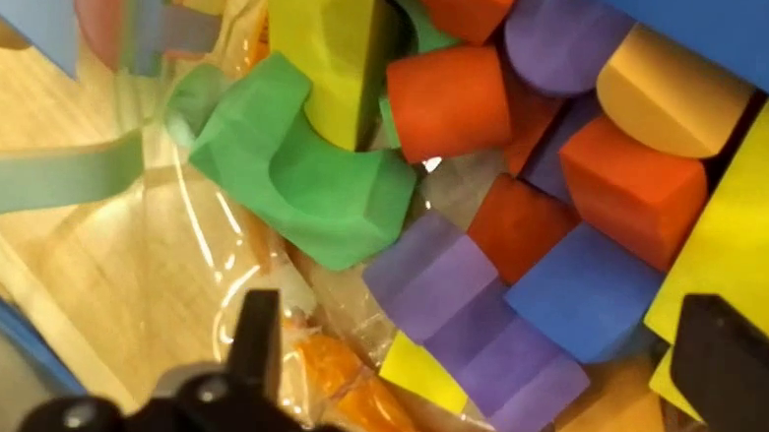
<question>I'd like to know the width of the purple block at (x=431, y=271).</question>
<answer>3.6 centimeters</answer>
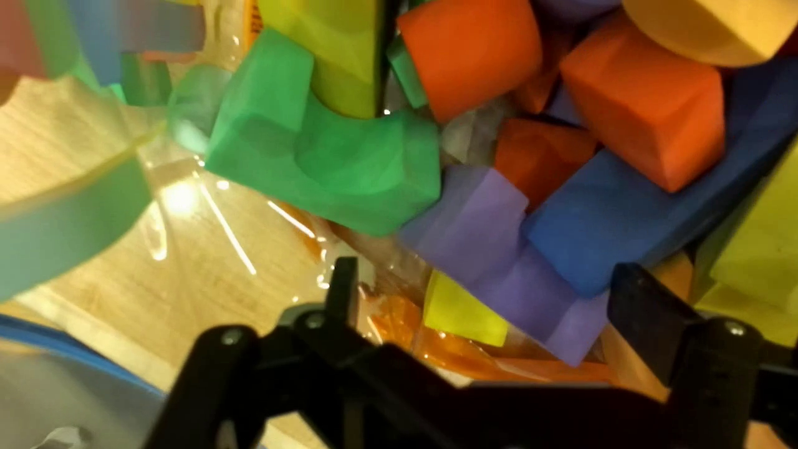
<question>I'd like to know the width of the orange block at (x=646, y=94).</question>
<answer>3.6 centimeters</answer>
